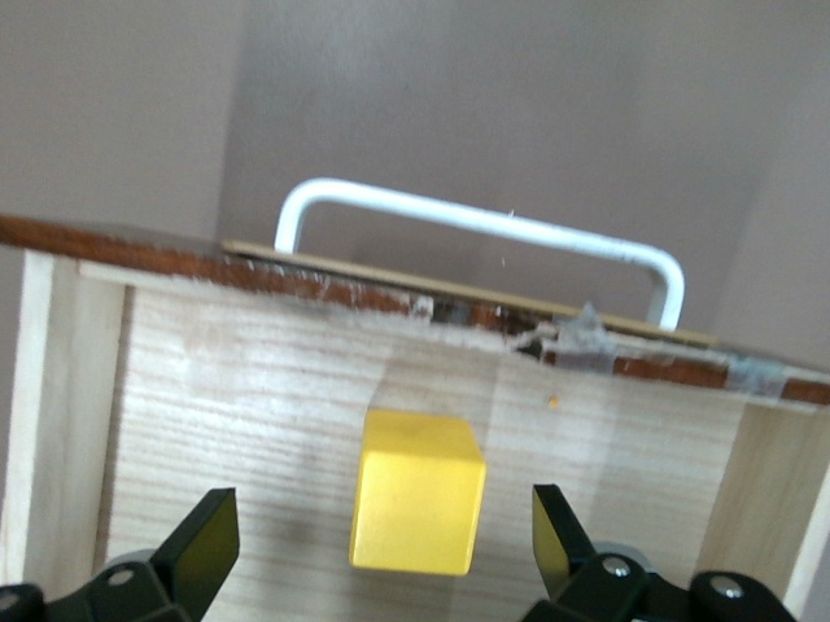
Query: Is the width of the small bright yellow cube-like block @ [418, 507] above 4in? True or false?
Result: false
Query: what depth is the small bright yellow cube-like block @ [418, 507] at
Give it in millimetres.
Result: about 181mm
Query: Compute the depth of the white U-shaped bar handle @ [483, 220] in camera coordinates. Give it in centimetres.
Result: about 20cm
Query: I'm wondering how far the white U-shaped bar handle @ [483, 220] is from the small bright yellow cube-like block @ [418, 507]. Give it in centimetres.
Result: about 11cm
